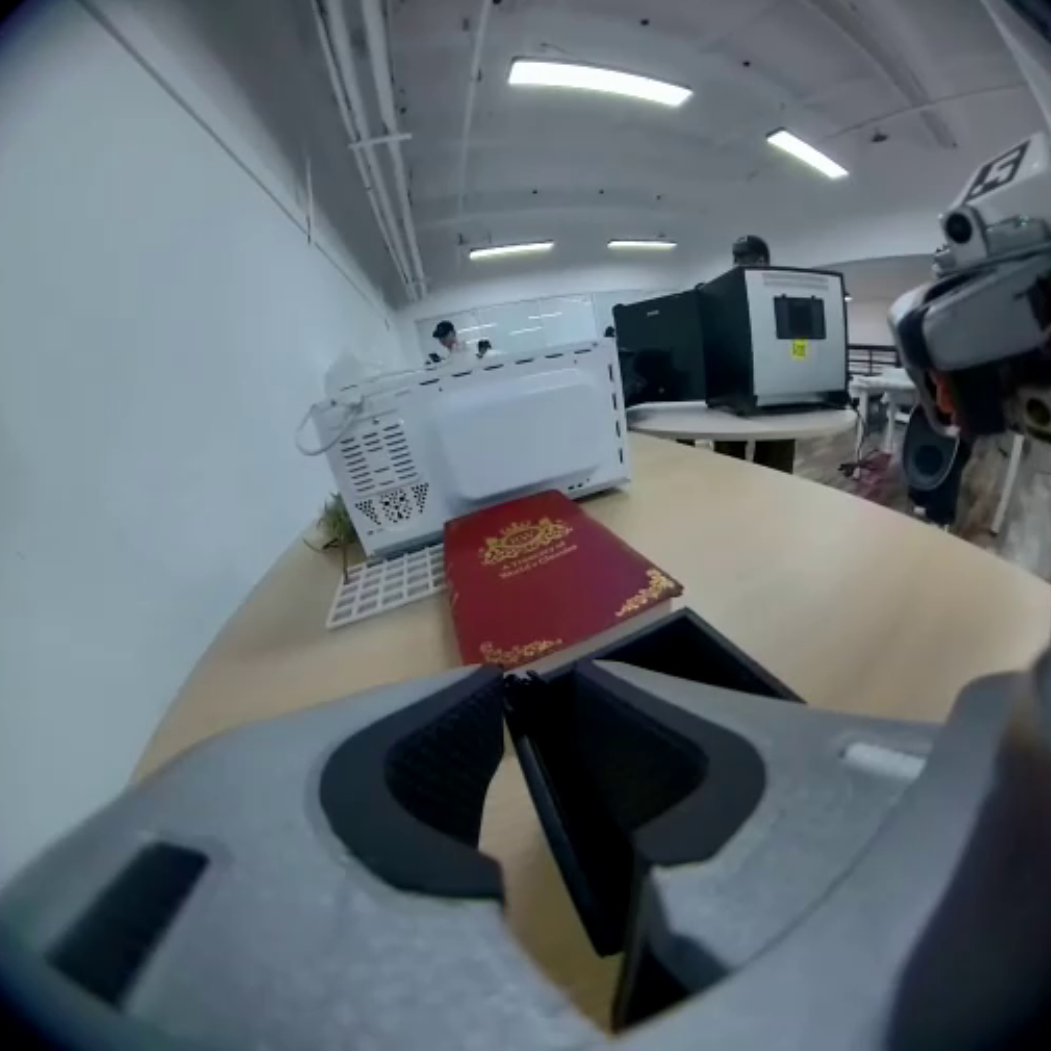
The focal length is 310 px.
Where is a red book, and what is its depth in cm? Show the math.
Position in the image: (550, 579)
Edges: (450, 608), (626, 542)
Size in the image = sqrt((626 - 450)**2 + (608 - 542)**2) = 188 px
Real size ~ 18.0 cm
Depth = focal length * real size / size in the image = 310 * 18.0 / 188 = 29.7 cm
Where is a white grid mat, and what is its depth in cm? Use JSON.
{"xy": [390, 583], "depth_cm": 41.2}
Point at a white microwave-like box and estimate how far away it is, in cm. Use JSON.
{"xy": [498, 433], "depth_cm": 42.1}
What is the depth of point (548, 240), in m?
4.063
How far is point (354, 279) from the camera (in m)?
2.230
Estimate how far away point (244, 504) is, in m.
0.652
